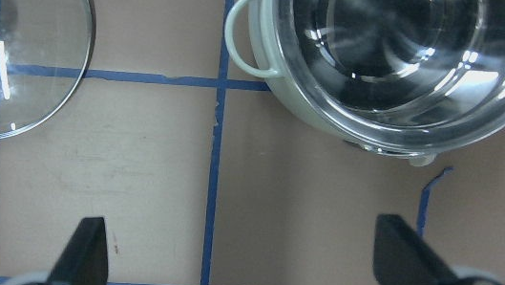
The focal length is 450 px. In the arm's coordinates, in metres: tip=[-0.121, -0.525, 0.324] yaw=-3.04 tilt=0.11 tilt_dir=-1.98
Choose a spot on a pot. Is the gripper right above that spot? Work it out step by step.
Pot: at (374, 1)
Where the gripper would land: (209, 121)
Gap right in the image ≈ 0.157 m
Gap up in the image ≈ 0.118 m
Image right, in the arm's axes = (cos(yaw), sin(yaw)) = (cos(-3.04), sin(-3.04)) = (-0.995, -0.101)
Image up, in the arm's axes = (-sin(yaw), cos(yaw)) = (0.101, -0.995)
Move = gap right * image right + gap up * image up = 0.157 * (-0.995, -0.101) + 0.118 * (0.101, -0.995) = (-0.144, -0.133) m
Goal = tip + move = (-0.121, -0.525) + (-0.144, -0.133) = (-0.265, -0.658) m
Distance to move = sqrt((-0.144)^2 + (-0.133)^2) = 0.196 m
Lined up (within 0.02 m)? 0.196 >= 0.02, so no
